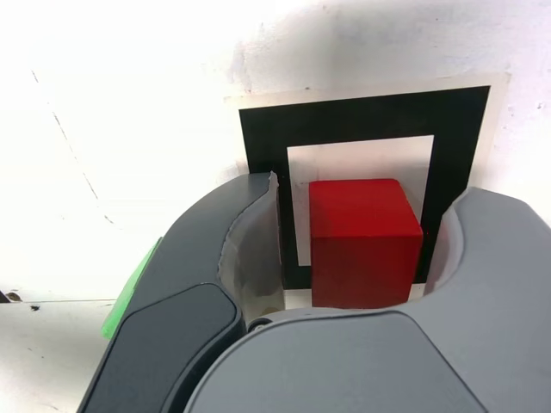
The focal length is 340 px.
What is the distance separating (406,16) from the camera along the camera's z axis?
4.54 inches

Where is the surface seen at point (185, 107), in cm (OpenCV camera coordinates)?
(-3.6, -4.1, 13.7)

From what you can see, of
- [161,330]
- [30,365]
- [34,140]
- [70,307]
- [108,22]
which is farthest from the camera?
[30,365]

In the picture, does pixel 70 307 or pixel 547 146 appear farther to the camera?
pixel 70 307

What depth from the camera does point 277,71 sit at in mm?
128

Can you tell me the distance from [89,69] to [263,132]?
0.073m

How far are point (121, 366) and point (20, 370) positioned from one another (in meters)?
0.279

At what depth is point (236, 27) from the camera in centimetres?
12.0

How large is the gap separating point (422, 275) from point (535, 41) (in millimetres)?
116

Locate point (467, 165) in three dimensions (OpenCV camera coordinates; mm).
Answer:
(85, -18, 145)

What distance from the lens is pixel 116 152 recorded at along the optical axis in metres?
0.150

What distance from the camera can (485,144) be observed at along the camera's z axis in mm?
139

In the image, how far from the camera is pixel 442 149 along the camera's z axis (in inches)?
5.57

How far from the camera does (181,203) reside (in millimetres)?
164

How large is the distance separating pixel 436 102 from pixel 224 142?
0.087 meters

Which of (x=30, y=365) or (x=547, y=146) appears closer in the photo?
(x=547, y=146)

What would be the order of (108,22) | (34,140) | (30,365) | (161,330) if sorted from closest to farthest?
1. (161,330)
2. (108,22)
3. (34,140)
4. (30,365)

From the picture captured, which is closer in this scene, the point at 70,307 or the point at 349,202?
the point at 349,202

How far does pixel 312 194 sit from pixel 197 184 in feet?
0.178

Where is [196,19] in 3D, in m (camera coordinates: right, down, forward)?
(-0.027, -0.067, 0.119)

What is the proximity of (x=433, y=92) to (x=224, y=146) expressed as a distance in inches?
3.41

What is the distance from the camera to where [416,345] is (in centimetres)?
5.6

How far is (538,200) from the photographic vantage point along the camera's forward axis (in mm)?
153
